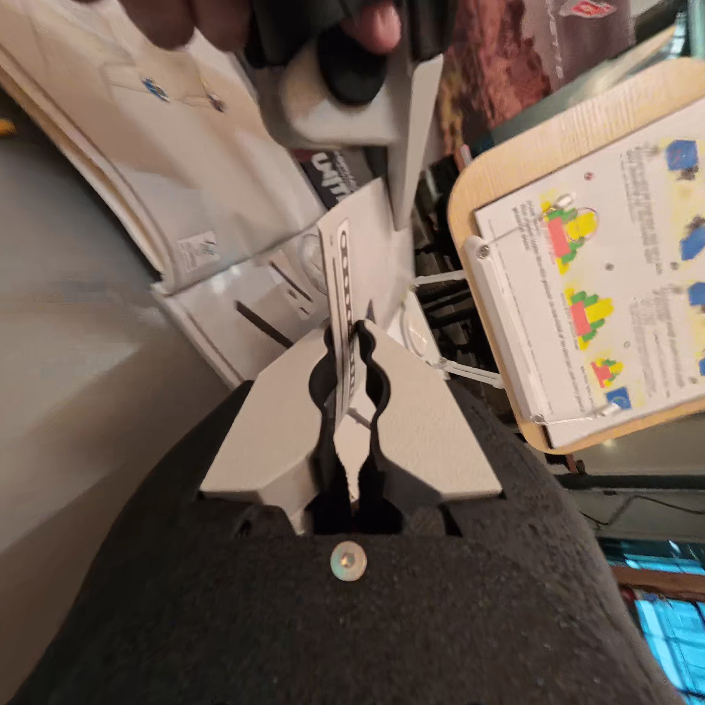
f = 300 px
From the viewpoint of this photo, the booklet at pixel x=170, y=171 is 16 cm away.
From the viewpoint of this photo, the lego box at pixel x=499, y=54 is 23 cm away.
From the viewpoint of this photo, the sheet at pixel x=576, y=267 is 29 cm away.
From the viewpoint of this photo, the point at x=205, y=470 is 7 cm away.
